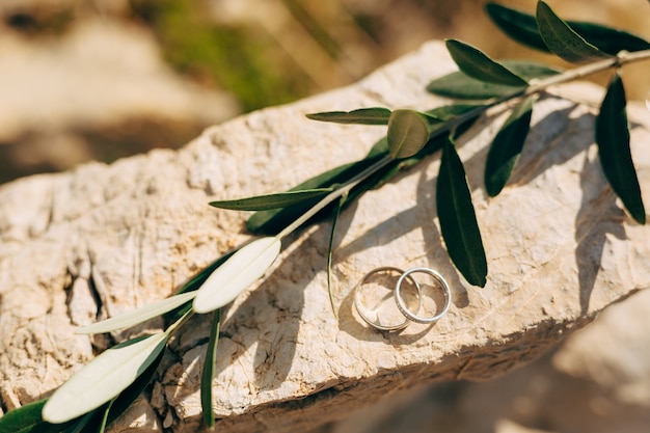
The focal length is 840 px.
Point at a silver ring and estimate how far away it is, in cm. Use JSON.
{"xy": [400, 281], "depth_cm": 26.2}
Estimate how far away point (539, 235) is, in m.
0.273
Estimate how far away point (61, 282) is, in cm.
28.3
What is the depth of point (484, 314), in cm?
26.5
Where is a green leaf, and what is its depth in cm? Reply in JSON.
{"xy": [618, 150], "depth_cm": 26.8}
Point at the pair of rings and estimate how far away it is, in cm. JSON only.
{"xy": [400, 298], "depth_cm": 25.8}
